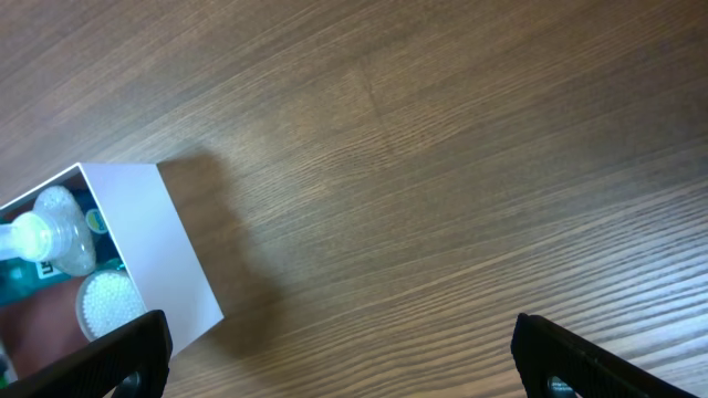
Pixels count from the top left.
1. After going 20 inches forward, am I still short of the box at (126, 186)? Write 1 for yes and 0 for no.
0
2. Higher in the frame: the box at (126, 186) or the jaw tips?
the box at (126, 186)
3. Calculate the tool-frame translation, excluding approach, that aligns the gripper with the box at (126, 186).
left: 22.1 centimeters and down: 6.3 centimeters
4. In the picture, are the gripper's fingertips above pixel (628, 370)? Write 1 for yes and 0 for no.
1
